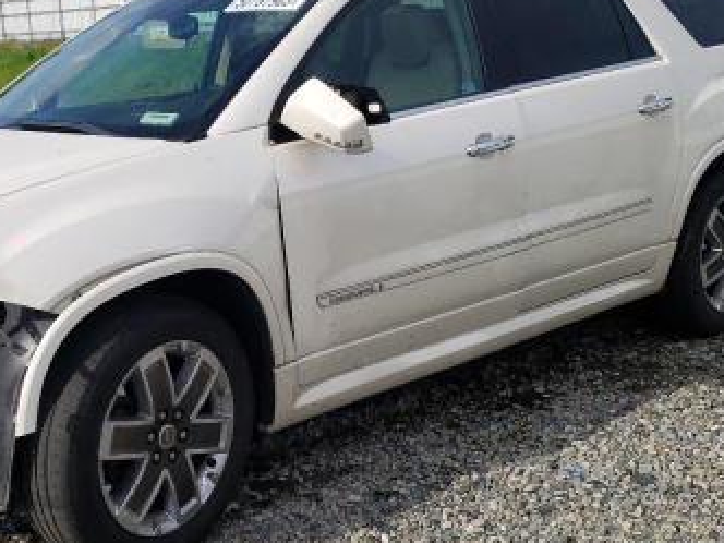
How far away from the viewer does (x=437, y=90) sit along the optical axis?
4.47 m

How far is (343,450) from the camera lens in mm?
4610

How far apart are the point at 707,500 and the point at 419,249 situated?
1.28 meters

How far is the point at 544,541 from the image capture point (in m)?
3.84

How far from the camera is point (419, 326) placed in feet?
14.3

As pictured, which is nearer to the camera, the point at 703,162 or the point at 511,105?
the point at 511,105

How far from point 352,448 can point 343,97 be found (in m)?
1.41

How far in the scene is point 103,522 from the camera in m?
3.47

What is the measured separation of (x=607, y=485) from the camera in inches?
168

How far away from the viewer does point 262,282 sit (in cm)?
381

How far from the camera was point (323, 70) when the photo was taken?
13.7 ft

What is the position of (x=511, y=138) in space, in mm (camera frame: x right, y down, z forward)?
(565, -508, 4588)

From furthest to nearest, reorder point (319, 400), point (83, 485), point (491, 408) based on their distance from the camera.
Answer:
point (491, 408)
point (319, 400)
point (83, 485)

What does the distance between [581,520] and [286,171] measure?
150 centimetres

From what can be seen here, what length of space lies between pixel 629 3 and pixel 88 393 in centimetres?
320

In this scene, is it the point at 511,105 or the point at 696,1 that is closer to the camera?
the point at 511,105

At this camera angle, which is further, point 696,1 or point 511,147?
point 696,1

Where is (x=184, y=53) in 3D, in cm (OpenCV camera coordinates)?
(-69, -85, 453)

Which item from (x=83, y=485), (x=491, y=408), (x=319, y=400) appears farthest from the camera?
(x=491, y=408)

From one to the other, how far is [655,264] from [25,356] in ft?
10.2

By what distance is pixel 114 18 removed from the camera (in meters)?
5.12

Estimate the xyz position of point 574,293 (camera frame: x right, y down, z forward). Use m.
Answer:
(0.88, 0.09, 5.04)

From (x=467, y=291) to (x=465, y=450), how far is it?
2.00 feet
